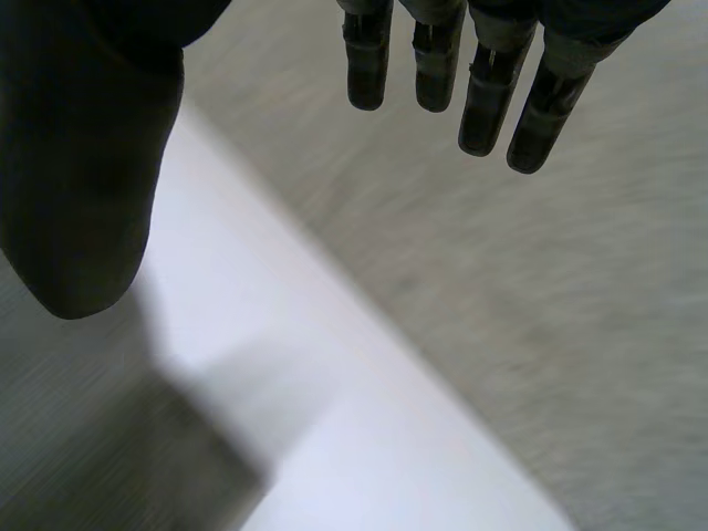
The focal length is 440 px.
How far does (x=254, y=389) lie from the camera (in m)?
0.434

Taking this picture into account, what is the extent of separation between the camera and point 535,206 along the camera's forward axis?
0.606 m

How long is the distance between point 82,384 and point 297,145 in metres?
0.486

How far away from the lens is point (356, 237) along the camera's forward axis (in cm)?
70.3

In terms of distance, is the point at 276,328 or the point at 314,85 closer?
the point at 276,328

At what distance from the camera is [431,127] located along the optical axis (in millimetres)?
642

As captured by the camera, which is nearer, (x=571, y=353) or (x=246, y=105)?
(x=571, y=353)

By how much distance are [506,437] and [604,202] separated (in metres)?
0.369

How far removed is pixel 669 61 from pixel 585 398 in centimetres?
45.3

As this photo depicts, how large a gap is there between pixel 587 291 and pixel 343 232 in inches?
14.46

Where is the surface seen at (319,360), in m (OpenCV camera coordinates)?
(-0.037, 0.119, 0.528)

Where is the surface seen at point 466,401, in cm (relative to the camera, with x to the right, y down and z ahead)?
(18.0, 21.6, 67.4)

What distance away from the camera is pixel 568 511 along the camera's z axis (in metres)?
0.639

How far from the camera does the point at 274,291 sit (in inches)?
22.59

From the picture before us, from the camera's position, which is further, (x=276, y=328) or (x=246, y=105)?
(x=246, y=105)

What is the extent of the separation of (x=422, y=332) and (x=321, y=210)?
25.4 centimetres

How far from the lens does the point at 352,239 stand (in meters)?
0.706

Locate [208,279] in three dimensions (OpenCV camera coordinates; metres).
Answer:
(-0.164, 0.020, 0.504)

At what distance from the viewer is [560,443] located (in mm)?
631

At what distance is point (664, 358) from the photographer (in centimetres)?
57.2

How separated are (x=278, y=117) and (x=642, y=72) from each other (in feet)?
1.707
